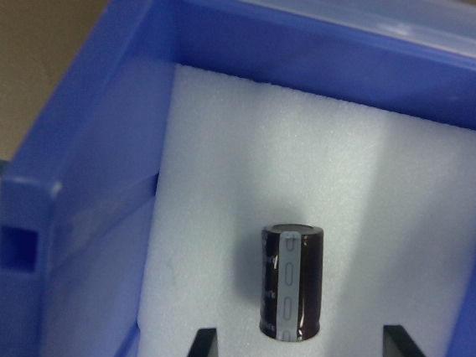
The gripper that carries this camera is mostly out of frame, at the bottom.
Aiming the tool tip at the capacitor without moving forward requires 0 centimetres to the left and 1 centimetre up.
